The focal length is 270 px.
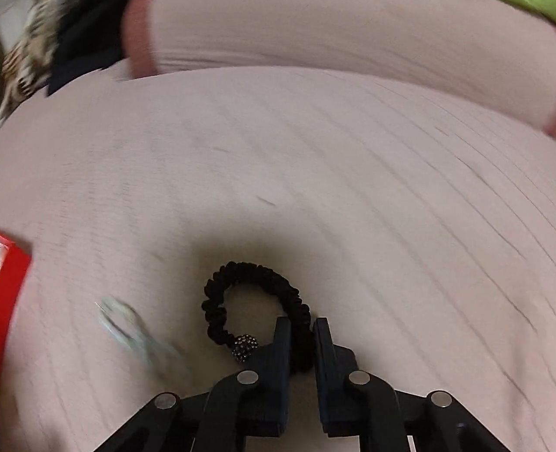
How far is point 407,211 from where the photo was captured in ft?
0.518

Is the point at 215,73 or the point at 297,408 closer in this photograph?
the point at 297,408

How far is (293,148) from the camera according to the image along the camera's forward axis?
0.195 metres

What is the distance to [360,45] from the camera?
27.3 centimetres

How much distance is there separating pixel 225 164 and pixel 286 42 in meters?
0.228

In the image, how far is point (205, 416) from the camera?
5.8cm

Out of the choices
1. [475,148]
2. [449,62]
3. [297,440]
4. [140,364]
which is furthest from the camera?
[449,62]

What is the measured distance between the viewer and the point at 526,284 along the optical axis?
11.9 centimetres

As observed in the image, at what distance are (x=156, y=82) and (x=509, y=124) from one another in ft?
1.554

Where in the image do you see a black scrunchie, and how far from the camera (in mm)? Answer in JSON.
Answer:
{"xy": [251, 299], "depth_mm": 136}

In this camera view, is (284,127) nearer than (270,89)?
Yes

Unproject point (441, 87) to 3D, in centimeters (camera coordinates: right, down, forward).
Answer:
(21.1, -19.4, 27.6)

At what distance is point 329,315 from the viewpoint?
0.419 feet

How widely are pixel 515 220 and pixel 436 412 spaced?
0.589ft

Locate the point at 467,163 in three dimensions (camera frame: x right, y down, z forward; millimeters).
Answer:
(159, -59, 182)

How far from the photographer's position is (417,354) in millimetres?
111

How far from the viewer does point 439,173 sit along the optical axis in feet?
0.575

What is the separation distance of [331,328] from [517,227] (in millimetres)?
165
